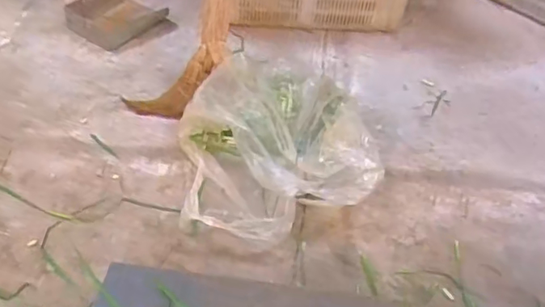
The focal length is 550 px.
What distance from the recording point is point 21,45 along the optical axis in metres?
1.460

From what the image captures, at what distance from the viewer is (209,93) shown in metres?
1.231

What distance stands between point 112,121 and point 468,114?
2.954 feet

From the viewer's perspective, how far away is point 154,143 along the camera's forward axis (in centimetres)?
128.0

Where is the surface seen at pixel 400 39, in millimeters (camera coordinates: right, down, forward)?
(397, -352, 1708)

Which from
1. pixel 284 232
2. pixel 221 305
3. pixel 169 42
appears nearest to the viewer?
pixel 221 305

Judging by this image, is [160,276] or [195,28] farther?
[195,28]

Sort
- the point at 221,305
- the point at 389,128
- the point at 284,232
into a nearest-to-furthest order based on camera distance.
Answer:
the point at 221,305, the point at 284,232, the point at 389,128

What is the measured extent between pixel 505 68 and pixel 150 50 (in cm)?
103.3

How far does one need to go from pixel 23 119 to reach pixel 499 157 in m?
1.137

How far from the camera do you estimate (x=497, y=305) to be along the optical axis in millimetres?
1019

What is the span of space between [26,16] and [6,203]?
27.82 inches

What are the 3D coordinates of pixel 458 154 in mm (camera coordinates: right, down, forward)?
(443, 3, 1316)

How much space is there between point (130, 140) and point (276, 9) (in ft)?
1.985

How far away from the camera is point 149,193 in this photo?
3.837 ft

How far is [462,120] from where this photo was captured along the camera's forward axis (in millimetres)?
1412

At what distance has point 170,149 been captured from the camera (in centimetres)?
126.3

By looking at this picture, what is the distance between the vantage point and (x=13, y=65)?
1.362m

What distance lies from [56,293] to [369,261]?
0.593 meters

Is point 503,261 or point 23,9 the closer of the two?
point 503,261

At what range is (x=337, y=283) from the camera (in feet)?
3.412

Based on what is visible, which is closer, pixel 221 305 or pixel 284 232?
pixel 221 305

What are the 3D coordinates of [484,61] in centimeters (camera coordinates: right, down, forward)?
(64.1, -27.7, 166.2)
